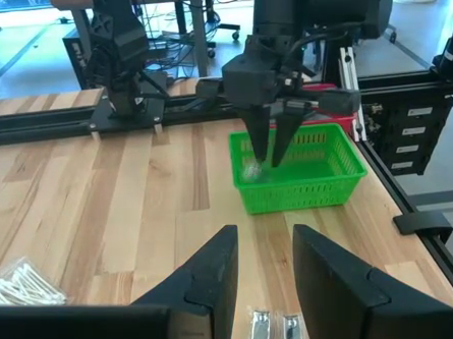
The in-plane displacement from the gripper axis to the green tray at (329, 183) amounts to 9.2 cm to the right and 7.5 cm down.
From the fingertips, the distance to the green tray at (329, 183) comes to 28.5 cm.
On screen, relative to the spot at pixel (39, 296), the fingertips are higher.
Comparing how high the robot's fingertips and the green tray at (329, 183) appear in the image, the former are lower.
